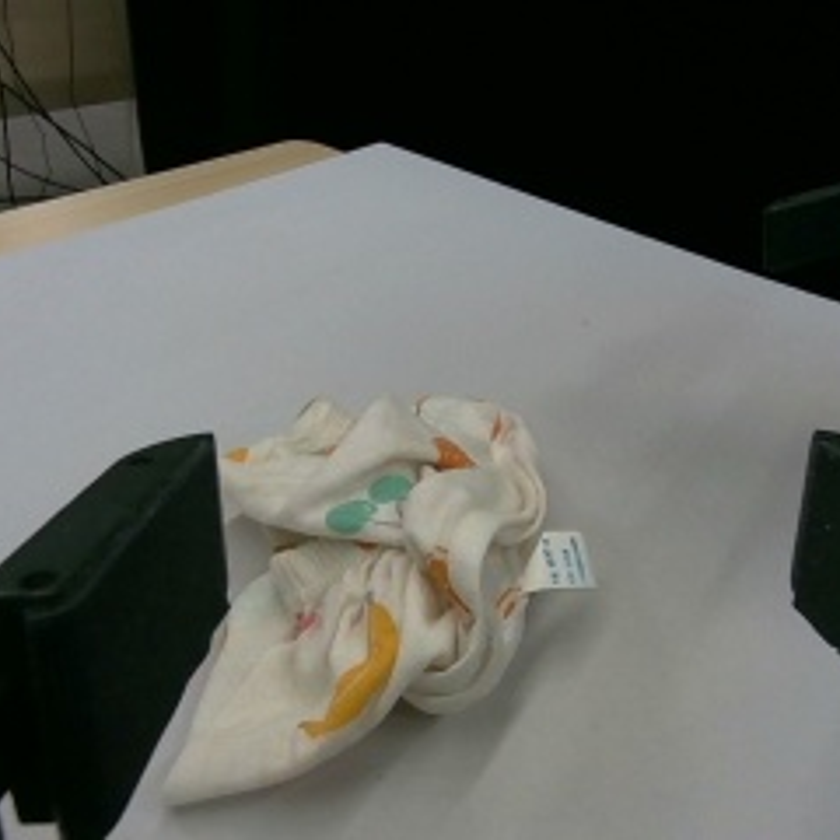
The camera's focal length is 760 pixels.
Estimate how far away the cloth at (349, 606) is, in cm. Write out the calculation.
Real size ~ 9.1 cm
Edge pixels: (245, 588), (520, 637)
Size in the image = sqrt((520 - 245)**2 + (637 - 588)**2) = 279 px
Depth = focal length * real size / size in the image = 760 * 9.1 / 279 = 24.8 cm
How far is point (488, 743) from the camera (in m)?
0.23
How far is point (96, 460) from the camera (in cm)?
31.1
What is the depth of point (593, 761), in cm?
23.4
